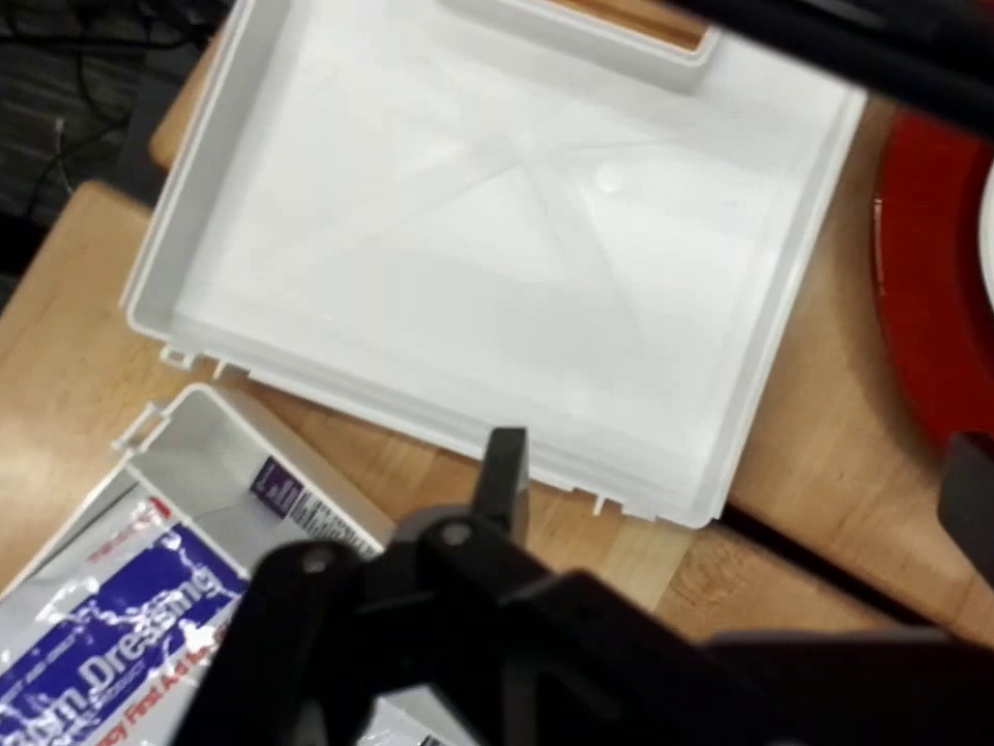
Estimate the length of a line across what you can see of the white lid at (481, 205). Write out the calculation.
Real span ≈ 24.3 cm
Opposite edges: (197, 103), (789, 316)
Span in the image = √((789 - 197)² + (316 - 103)²) = 629 px
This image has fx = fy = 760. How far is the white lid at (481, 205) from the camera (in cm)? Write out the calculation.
Distance = focal length × real span / span in the image = 760 × 24.3 / 629 = 29.4 cm
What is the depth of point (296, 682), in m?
0.08
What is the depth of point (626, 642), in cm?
8.4
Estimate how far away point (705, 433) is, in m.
0.30
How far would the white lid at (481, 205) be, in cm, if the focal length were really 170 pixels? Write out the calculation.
Distance = focal length × real span / span in the image = 170 × 24.3 / 629 = 6.6 cm
